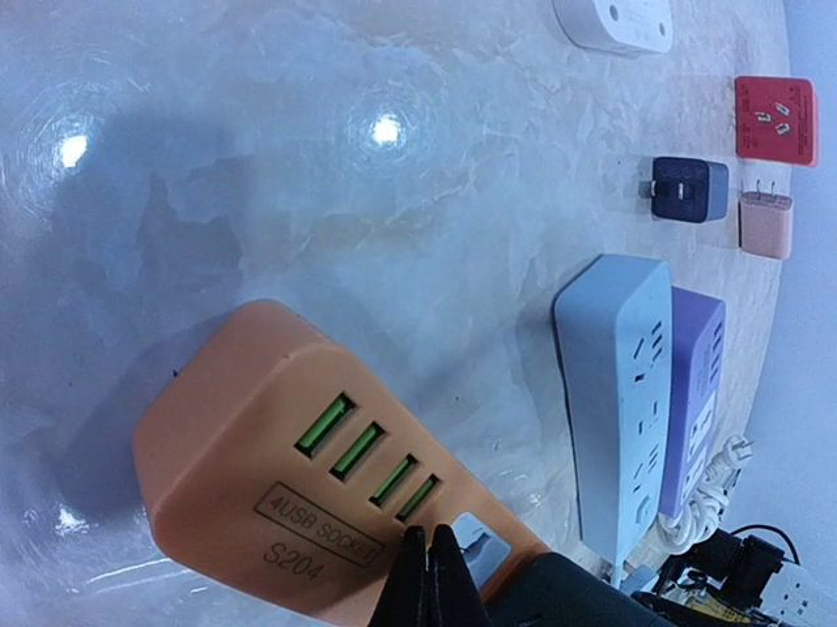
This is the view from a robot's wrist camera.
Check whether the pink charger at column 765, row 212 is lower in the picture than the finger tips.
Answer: No.
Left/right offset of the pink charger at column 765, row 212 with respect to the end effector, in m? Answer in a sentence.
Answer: Measured left/right from the fingertips, the pink charger at column 765, row 212 sits 0.252 m right.
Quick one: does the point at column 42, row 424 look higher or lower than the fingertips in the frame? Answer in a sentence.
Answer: The point at column 42, row 424 is higher in the frame.
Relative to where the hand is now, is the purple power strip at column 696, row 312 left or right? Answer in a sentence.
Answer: The side of the gripper that the purple power strip at column 696, row 312 is on is the right.
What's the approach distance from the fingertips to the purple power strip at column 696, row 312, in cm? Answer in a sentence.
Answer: The gripper's remaining advance to be level with the purple power strip at column 696, row 312 is 11.5 cm.
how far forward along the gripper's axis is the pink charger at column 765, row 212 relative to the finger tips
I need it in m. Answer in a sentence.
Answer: The gripper's remaining advance to be level with the pink charger at column 765, row 212 is 0.208 m.
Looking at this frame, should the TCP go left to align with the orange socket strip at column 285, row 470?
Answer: Yes
